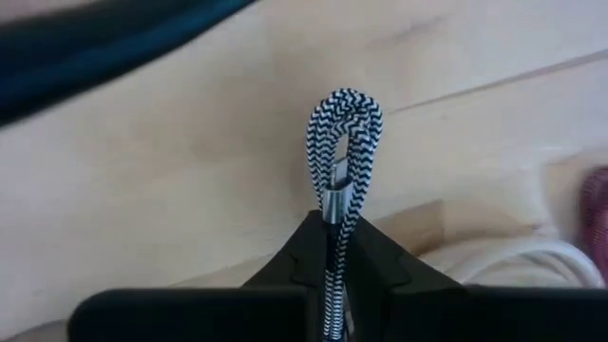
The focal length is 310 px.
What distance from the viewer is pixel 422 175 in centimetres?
12.3

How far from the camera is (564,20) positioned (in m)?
0.110

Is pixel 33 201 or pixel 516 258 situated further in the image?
pixel 516 258

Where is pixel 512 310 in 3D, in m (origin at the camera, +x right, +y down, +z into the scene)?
(0.024, 0.016, 0.035)

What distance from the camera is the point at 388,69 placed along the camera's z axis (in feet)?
0.339

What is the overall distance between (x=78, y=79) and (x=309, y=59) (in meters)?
0.067

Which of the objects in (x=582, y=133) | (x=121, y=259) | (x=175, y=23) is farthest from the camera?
(x=582, y=133)

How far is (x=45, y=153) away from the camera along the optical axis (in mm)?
91

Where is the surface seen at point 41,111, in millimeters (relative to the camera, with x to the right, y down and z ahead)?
(-75, -18, 87)

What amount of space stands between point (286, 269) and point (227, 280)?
68 mm

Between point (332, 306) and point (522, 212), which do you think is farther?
point (522, 212)

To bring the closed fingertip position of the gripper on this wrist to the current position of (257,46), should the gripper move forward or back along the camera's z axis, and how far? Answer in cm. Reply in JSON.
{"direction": "back", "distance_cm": 1.7}

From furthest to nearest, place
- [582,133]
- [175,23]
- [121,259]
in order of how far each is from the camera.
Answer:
[582,133], [121,259], [175,23]

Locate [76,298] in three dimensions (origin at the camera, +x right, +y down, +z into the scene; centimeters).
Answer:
(-8.4, 4.6, 11.2)

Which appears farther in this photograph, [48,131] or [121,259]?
[121,259]

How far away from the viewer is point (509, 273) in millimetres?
132

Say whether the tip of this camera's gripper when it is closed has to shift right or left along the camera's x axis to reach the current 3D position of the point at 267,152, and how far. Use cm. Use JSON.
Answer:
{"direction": "left", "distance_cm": 2.3}

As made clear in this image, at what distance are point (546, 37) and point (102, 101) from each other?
152mm

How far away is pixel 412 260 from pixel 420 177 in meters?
0.061

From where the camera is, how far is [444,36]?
10.3 cm

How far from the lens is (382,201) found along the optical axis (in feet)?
0.405

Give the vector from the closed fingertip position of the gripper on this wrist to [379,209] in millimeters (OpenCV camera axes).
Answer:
(20, -5, 15)

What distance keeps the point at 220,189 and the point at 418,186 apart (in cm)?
7.7

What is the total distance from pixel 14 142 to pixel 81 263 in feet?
0.147

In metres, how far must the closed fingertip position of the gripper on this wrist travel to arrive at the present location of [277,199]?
0.023

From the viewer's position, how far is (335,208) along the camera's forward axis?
89mm

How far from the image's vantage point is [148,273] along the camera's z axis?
0.114 metres
